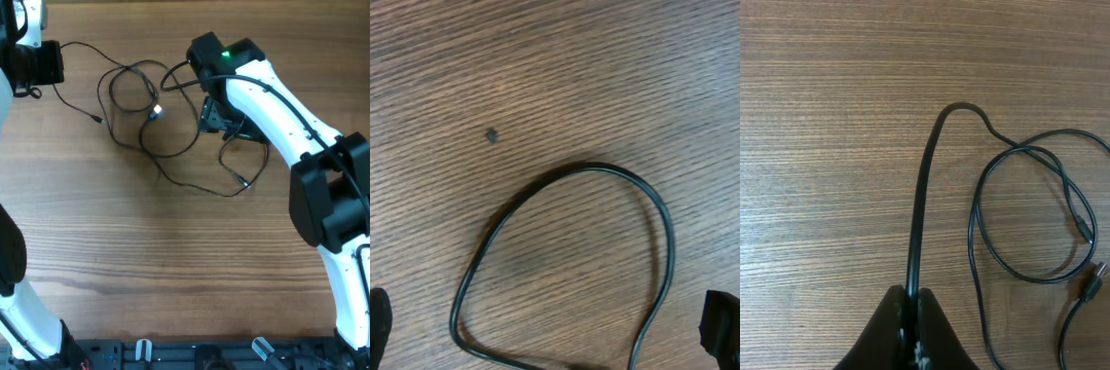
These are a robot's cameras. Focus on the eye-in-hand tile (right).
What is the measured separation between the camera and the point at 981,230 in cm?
26.3

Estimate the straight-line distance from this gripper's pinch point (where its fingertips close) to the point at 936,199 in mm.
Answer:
169

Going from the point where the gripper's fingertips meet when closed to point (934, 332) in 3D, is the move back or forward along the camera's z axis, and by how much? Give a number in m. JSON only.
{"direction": "back", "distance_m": 0.029}

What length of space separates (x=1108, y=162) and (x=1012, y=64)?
119 millimetres

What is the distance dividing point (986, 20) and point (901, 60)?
0.08 metres

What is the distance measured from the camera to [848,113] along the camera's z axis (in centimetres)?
25.9

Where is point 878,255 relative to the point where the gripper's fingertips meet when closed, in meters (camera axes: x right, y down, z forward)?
(-0.031, 0.019, 0.154)

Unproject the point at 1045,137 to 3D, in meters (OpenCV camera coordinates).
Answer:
(0.102, -0.040, 0.285)

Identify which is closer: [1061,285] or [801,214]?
[801,214]

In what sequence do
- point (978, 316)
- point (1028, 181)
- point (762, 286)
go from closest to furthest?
1. point (762, 286)
2. point (978, 316)
3. point (1028, 181)

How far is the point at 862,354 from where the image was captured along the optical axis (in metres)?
0.06

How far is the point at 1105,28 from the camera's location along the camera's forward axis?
0.31 metres

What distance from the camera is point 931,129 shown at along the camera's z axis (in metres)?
0.27

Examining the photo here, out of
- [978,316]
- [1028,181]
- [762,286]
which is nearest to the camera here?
[762,286]

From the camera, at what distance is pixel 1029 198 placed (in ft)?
0.90

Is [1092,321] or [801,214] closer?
[801,214]

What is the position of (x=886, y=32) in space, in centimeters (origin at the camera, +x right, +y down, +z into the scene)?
(-3.2, -12.6, 27.4)

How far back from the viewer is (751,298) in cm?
23.0

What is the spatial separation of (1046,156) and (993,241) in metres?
0.09

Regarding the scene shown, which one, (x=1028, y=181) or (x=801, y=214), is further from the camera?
(x=1028, y=181)

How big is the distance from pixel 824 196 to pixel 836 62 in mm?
108

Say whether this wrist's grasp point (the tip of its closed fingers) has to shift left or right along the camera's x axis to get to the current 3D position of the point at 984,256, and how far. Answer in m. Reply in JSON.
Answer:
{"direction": "right", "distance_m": 0.051}

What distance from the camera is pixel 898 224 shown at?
254mm

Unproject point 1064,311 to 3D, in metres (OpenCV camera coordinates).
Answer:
(0.110, 0.101, 0.268)

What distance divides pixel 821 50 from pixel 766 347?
0.23 m

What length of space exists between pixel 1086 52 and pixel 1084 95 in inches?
1.60

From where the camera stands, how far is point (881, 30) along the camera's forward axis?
0.897ft
